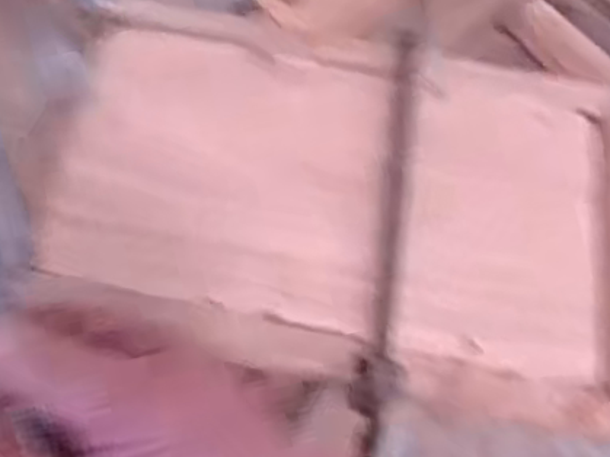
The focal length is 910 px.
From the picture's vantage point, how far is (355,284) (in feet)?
2.360

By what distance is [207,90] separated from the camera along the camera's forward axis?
794mm

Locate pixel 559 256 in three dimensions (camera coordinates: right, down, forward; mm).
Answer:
(213, 24, 802)

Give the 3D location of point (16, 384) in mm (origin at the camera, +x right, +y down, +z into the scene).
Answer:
(-87, 48, 268)

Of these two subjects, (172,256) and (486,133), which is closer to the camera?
(172,256)

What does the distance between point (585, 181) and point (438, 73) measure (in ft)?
0.537

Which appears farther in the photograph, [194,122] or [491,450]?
[491,450]

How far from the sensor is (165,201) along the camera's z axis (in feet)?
2.429

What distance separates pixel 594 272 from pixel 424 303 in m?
0.150

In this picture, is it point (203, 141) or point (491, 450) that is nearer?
point (203, 141)

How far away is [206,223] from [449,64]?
30.2 centimetres

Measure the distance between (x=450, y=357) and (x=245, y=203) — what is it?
0.669 ft

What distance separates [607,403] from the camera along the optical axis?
724mm

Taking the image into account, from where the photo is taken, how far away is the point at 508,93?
88.2cm

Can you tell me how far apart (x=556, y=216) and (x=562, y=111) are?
0.112 metres

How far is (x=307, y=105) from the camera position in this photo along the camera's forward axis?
803 mm

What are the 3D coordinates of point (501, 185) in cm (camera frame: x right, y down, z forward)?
(17.2, -3.8, 83.8)

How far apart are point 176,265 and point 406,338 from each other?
7.52 inches

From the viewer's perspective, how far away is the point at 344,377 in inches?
27.29

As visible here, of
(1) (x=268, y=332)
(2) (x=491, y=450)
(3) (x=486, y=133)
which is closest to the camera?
(1) (x=268, y=332)

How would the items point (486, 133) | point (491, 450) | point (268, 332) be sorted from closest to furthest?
point (268, 332)
point (486, 133)
point (491, 450)

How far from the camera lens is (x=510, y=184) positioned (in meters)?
0.839

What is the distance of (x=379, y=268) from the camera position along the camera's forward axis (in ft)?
2.388
